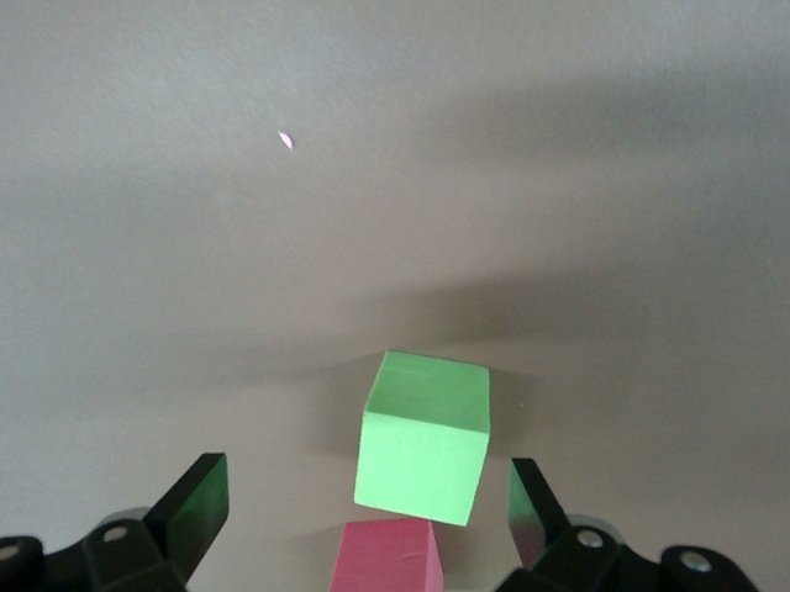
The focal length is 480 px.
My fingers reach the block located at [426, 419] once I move 2 cm to the right, 0 cm up and 6 cm forward.
